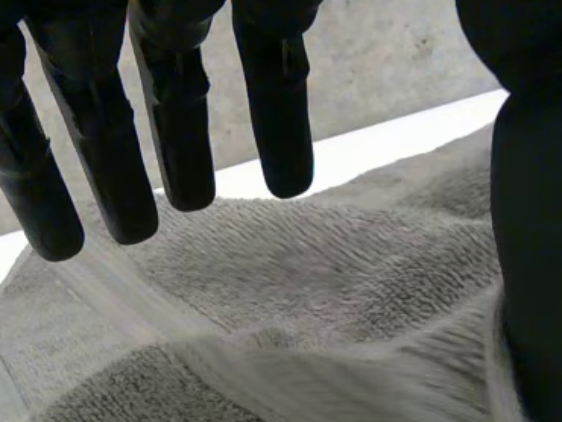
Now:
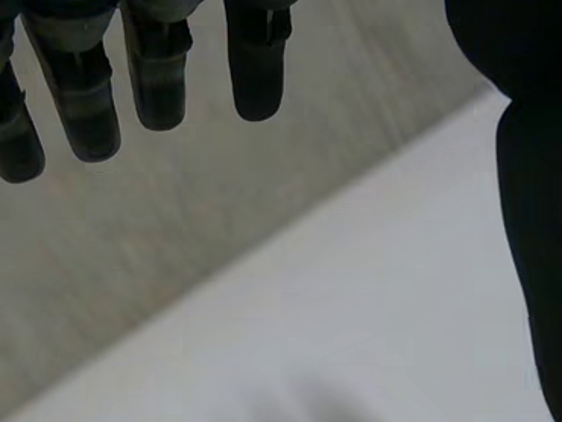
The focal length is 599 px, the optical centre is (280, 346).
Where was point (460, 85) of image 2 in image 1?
[336, 117]
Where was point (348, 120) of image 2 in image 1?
[231, 114]
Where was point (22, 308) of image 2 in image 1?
out of view
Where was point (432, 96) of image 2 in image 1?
[309, 117]
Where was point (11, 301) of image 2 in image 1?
out of view
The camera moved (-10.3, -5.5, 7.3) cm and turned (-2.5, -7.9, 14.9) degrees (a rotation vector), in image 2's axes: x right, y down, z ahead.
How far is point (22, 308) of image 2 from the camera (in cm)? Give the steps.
Same point in image 1: out of view, so can't triangulate
Depth by eye ≈ 57.7 cm
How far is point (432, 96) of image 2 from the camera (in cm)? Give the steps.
Same point in image 1: (309, 117)
Lens distortion: small
Corrected for the turn = (309, 117) rotated by (2.5, 7.9, -14.9) degrees = (328, 74)
Shift in x = 328 - 432 = -104 px
Pixels from centre = 328 - 280 = 48 px
Depth = (focal length × move right - pixels from centre × move ahead) / shift = (599 × (-10.3) - 48 × 7.3) / (-104) = (-6169.7 - 350.4) / (-104) = -6520.1 / (-104) = 62.7 cm
